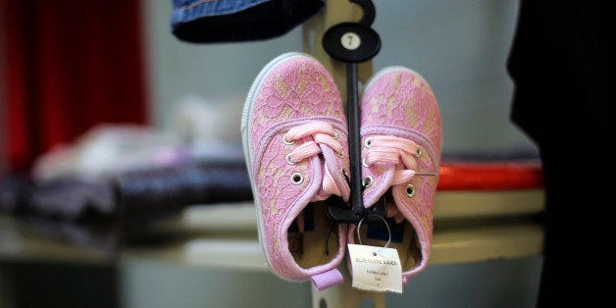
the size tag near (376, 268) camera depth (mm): 452
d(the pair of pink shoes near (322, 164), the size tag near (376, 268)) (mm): 75
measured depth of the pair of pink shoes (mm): 467
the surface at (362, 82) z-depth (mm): 513
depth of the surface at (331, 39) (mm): 495
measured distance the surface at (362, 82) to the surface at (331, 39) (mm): 40
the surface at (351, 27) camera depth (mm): 496
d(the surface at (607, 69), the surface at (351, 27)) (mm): 191
